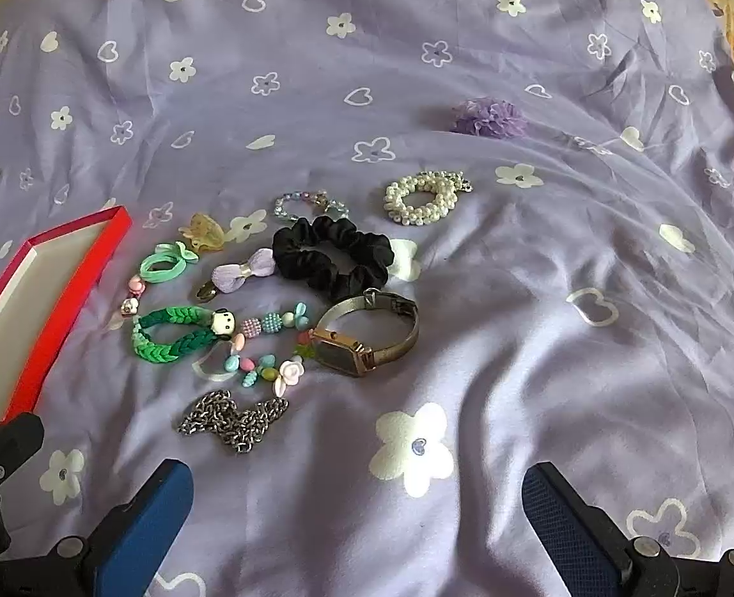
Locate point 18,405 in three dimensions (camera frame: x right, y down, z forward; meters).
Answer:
(-0.286, 0.076, 0.220)

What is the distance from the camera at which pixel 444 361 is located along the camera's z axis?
0.644 ft

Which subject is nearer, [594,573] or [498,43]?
[594,573]

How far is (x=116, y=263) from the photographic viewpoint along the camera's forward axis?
0.35 m

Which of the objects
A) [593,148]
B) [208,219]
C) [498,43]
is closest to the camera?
[208,219]

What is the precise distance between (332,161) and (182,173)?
0.20m

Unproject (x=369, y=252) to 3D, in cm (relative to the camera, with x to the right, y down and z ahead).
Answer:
(0.2, -3.0, 25.9)

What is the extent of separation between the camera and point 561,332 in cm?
20.4

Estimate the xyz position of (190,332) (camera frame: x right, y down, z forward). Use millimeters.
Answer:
(-125, 22, 259)

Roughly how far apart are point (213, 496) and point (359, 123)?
405mm

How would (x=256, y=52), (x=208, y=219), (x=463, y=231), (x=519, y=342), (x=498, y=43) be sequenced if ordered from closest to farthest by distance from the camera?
(x=519, y=342) < (x=463, y=231) < (x=208, y=219) < (x=498, y=43) < (x=256, y=52)

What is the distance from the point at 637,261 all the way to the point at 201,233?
1.139 feet

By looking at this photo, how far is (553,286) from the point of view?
236 millimetres

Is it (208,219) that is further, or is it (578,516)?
(208,219)

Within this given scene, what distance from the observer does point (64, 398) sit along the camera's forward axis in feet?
0.76

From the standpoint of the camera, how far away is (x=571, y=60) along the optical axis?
0.43 meters

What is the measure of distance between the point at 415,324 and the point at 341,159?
0.740ft

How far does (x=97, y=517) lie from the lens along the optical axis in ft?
0.53

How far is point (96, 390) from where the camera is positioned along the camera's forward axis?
229mm

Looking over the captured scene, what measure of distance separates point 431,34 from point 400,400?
1.666ft

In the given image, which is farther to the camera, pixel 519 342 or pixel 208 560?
pixel 519 342

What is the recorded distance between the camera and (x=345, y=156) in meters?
0.38

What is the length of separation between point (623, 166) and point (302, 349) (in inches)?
14.51
